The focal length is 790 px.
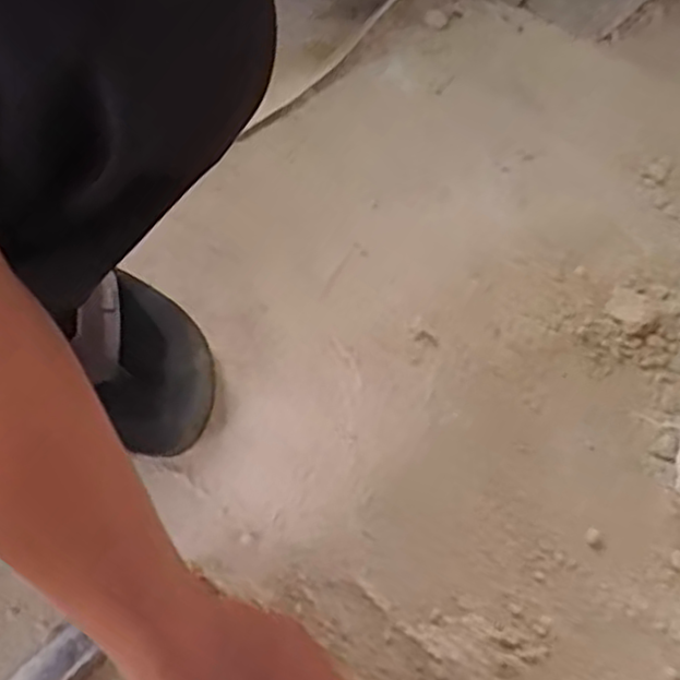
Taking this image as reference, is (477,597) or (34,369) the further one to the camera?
(477,597)

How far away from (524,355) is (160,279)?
0.959 ft

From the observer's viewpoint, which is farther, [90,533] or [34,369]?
[90,533]

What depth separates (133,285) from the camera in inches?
23.55

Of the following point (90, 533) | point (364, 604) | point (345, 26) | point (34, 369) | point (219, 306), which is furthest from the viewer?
point (345, 26)

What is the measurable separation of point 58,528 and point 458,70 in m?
0.588

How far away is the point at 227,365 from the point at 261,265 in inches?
3.47

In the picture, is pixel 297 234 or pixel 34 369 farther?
pixel 297 234

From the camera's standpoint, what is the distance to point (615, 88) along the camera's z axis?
0.744 m

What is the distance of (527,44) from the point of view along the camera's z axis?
0.743 metres

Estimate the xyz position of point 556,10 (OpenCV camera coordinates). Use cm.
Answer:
(20.7, -31.5, 73.6)

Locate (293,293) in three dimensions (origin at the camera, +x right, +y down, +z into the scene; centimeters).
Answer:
(-3.8, -3.8, 62.6)

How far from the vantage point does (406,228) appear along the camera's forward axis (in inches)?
25.94

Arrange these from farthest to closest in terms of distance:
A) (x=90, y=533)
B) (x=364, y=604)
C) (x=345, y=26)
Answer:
1. (x=345, y=26)
2. (x=364, y=604)
3. (x=90, y=533)

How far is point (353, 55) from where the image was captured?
73.4 cm

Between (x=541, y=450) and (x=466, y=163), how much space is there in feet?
0.827

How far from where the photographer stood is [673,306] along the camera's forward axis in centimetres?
63.8

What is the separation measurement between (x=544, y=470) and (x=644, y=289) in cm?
17.3

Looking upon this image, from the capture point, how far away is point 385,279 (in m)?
0.638

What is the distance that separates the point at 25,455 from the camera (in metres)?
0.254

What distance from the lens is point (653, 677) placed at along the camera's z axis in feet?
1.795

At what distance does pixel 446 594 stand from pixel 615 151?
0.415 m

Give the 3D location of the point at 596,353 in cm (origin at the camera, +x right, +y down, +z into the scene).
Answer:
(19.9, 0.8, 63.1)
